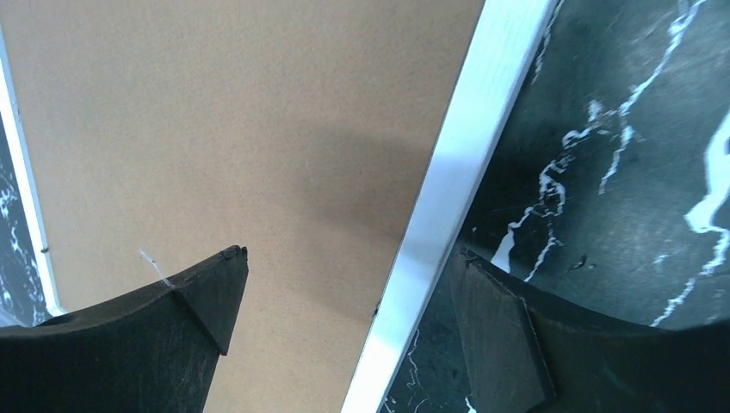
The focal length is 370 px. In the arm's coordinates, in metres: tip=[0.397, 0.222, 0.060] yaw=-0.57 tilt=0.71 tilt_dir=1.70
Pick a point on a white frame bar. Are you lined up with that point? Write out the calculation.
White frame bar: at (513, 21)
Where the gripper would land if lowered vertically: (374, 232)
Error right in the image ≈ 0.050 m
Error up in the image ≈ 0.084 m
Image right, in the arm's axes = (cos(yaw), sin(yaw)) = (cos(-0.57), sin(-0.57)) = (0.842, -0.540)
Image up, in the arm's axes = (-sin(yaw), cos(yaw)) = (0.540, 0.842)
Move = error right * image right + error up * image up = 0.050 * (0.842, -0.540) + 0.084 * (0.540, 0.842) = (0.087, 0.044) m
Target = tip + move = (0.397, 0.222) + (0.087, 0.044) = (0.484, 0.266) m
Length of the move = sqrt(0.087^2 + 0.044^2) = 0.097 m
Lined up (within 0.02 m)? 0.097 >= 0.02, so no
